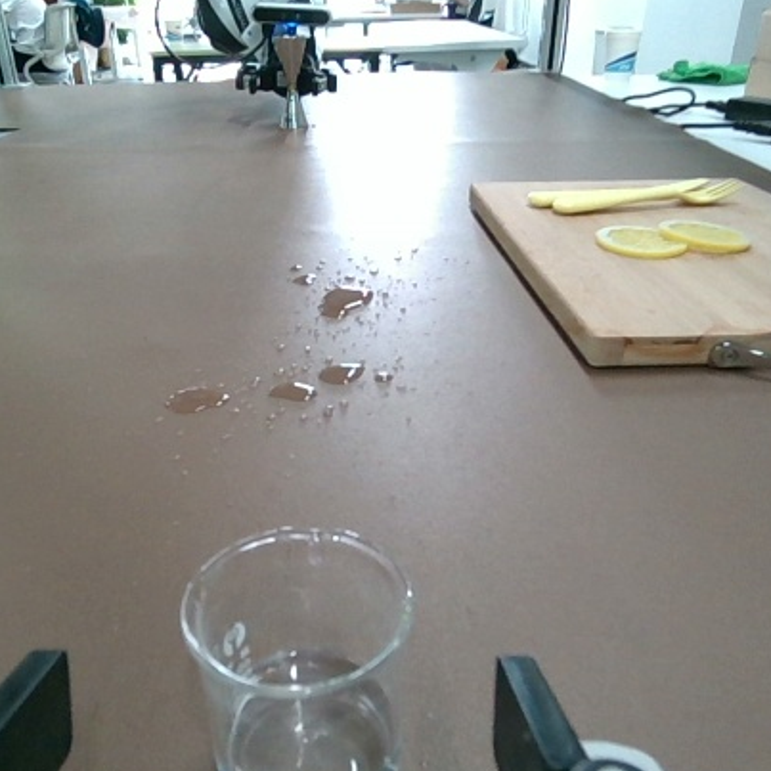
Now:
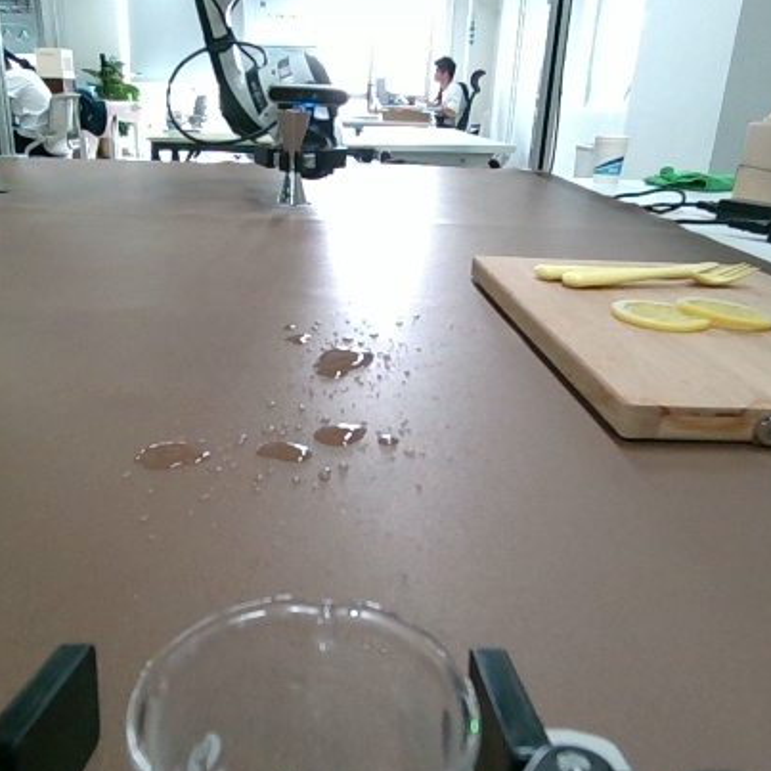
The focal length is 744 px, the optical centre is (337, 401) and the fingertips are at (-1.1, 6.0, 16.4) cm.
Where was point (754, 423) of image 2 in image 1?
[709, 349]
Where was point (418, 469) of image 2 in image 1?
[408, 403]
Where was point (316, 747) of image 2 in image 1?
[312, 630]
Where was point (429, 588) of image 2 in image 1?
[413, 508]
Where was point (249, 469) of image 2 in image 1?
[263, 410]
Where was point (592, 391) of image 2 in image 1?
[567, 322]
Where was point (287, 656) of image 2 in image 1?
[287, 569]
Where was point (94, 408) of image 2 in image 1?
[126, 358]
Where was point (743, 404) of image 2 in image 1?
[699, 332]
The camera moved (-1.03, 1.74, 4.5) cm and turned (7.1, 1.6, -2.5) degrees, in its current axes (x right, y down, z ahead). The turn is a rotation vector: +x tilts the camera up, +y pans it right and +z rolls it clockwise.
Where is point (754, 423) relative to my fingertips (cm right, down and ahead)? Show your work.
Same point in image 1: (709, 349)
Lens distortion: small
With the camera's turn undone = (709, 349) rotated by (-7.1, -1.6, 2.5) degrees = (683, 457)
Parallax in x = 683 - 754 = -71 px
Pixels from centre = 683 - 337 = 346 px
Depth = (focal length × move right - pixels from centre × move ahead) / parallax = (744 × (-1.03) - 346 × 4.5) / (-71) = (-766.32 - 1557) / (-71) = -2323.32 / (-71) = 32.7 cm
Right of the camera ≈ 18.5 cm
Down from the camera ≈ 1.0 cm
Offset = (right, down, depth) - fingertips = (18.5, 1.0, 32.7) - (-1.1, 6.0, 16.4) = (19.6, -5.0, 16.3) cm
Would the fingertips close on that exact spot? no
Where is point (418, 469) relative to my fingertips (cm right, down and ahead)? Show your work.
Same point in image 1: (408, 403)
Lens distortion: small
With the camera's turn undone = (408, 403) rotated by (-7.1, -1.6, 2.5) degrees = (385, 498)
Parallax in x = 385 - 418 = -33 px
Pixels from centre = 385 - 337 = 48 px
Depth = (focal length × move right - pixels from centre × move ahead) / parallax = (744 × (-1.03) - 48 × 4.5) / (-33) = (-766.32 - 216) / (-33) = -982.32 / (-33) = 29.8 cm
Right of the camera = (x - centre x) × depth / focal length = (418 - 337) × 29.8 / 744 = 3.2 cm
Down from the camera = (y - centre y) × depth / focal length = (469 - 401) × 29.8 / 744 = 2.7 cm
Offset = (right, down, depth) - fingertips = (3.2, 2.7, 29.8) - (-1.1, 6.0, 16.4) = (4.3, -3.3, 13.4) cm
Would the fingertips close on that exact spot? no
